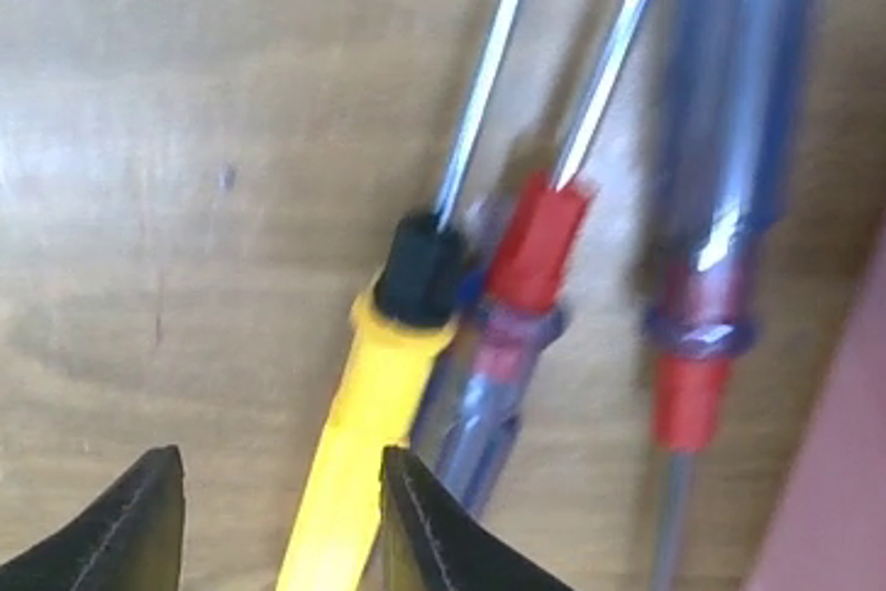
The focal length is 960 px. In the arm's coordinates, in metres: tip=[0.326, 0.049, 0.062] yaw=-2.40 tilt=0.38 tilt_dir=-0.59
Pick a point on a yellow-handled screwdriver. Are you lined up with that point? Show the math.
Yellow-handled screwdriver: pixel (401, 316)
Spot straight below the gripper: (310, 326)
Gap right in the image ≈ 0.018 m
Gap up in the image ≈ 0.012 m
Image right, in the arm's axes = (cos(yaw), sin(yaw)) = (cos(-2.40), sin(-2.40)) = (-0.737, -0.675)
Image up, in the arm's axes = (-sin(yaw), cos(yaw)) = (0.675, -0.737)
Move = gap right × image right + gap up × image up = 0.018 × (-0.737, -0.675) + 0.012 × (0.675, -0.737) = (-0.005, -0.021) m
Goal = tip + move = (0.326, 0.049) + (-0.005, -0.021) = (0.321, 0.028) m
Distance to move = √((-0.005)² + (-0.021)²) = 0.022 m
Lined up (within 0.02 m)? 0.022 ≥ 0.02, so no
